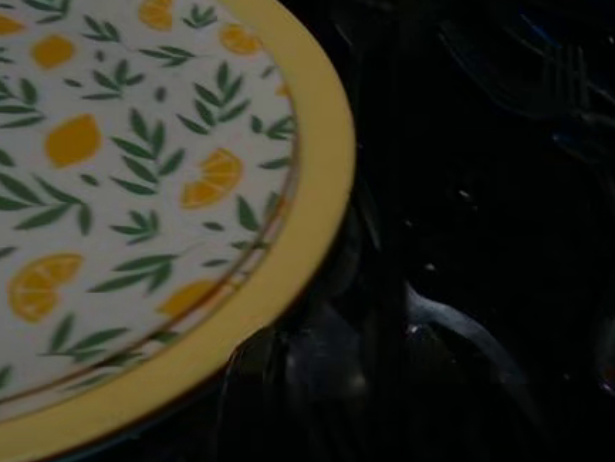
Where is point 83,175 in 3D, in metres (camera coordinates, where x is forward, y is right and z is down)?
(0.156, -0.060, -0.015)

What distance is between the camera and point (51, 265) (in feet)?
0.448

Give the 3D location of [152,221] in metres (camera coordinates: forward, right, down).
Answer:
(0.149, -0.040, -0.003)

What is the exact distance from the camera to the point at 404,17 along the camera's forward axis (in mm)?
251

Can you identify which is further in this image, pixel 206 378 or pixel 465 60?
pixel 465 60

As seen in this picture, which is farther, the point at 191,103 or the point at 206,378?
the point at 191,103

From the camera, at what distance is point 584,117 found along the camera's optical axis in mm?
223

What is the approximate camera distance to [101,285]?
0.438 feet

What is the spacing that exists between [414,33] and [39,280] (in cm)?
17.9

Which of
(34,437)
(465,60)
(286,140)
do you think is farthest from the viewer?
(465,60)

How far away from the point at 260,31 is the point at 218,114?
3.9 centimetres

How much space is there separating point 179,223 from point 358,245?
0.046m

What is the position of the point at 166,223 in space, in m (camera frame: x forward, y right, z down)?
(0.148, -0.036, -0.002)

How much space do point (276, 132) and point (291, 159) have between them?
12 millimetres

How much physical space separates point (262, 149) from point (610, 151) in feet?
0.430

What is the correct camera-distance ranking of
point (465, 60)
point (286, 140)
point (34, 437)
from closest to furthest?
point (34, 437), point (286, 140), point (465, 60)

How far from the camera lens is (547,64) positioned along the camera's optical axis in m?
0.247

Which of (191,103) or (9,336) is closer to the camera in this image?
(9,336)

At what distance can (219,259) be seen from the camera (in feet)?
0.458

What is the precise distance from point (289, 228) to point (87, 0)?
0.120 metres

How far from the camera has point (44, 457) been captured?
0.330ft

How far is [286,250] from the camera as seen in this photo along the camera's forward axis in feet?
0.468

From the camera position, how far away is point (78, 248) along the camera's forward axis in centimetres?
14.1
